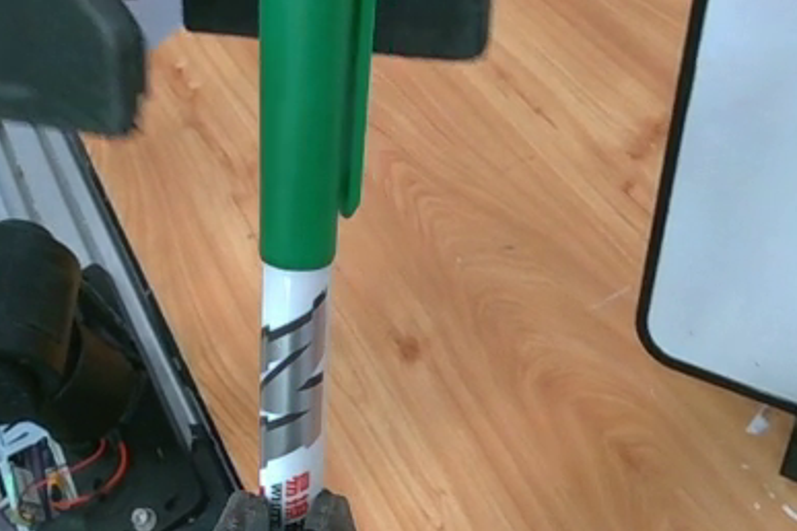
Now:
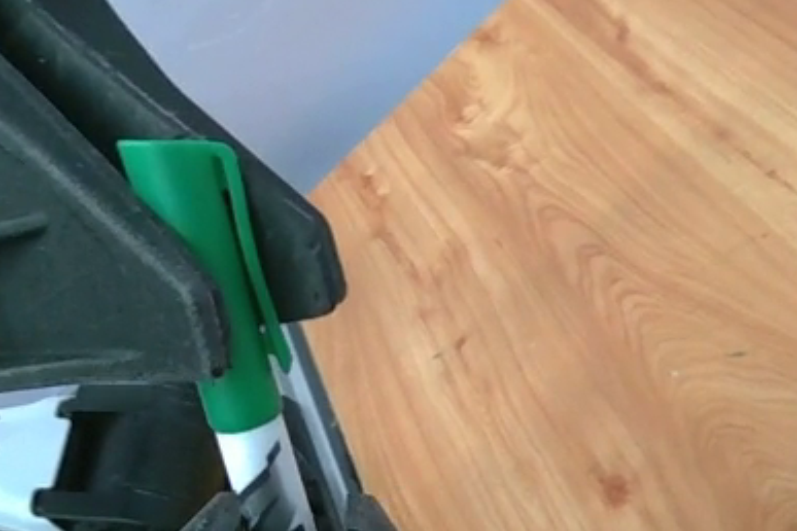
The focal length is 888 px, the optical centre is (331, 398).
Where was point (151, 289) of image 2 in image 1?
moved
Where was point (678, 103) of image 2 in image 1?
hidden
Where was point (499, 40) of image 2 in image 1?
out of view
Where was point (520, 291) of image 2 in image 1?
hidden
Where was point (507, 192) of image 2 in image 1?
hidden
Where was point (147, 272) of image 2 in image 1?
moved
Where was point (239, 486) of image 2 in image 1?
moved
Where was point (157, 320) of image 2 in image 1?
moved
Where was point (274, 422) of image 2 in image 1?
moved
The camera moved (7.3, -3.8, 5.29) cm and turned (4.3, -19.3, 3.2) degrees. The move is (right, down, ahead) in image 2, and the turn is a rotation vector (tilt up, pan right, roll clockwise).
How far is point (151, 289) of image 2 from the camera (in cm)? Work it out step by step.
In image 1: it moved, so can't triangulate
Depth by eye ~ 11.3 cm
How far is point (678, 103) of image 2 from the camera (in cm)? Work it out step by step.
In image 1: hidden, so can't triangulate
Depth by eye ~ 44.3 cm
